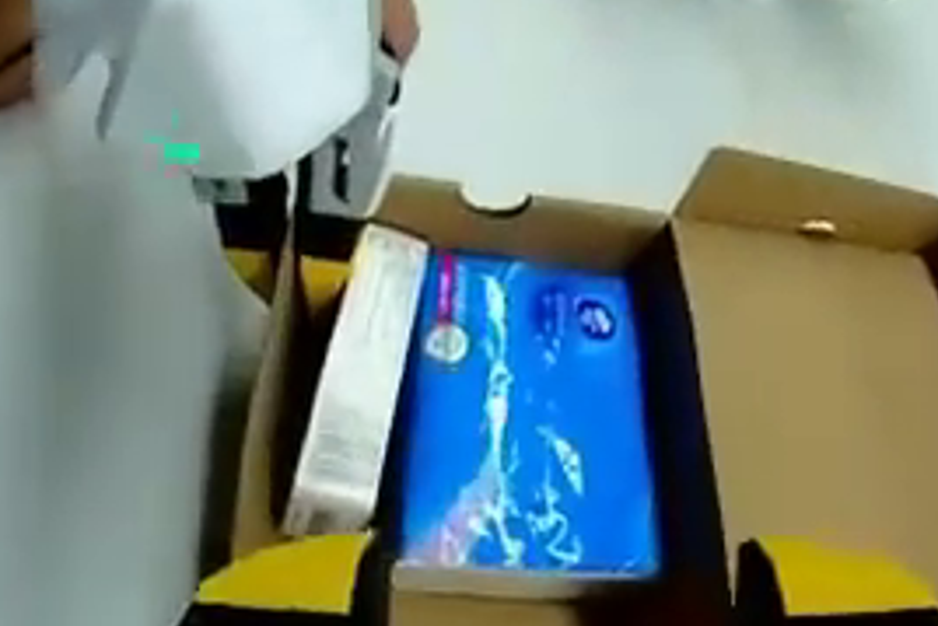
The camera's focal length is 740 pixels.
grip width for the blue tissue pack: 3.7 inches
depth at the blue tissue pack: 11.1 inches
